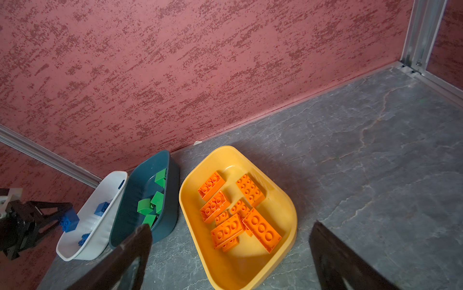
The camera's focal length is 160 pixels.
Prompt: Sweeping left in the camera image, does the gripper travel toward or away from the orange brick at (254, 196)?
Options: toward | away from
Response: away from

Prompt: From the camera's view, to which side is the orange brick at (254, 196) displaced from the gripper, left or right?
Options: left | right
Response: right

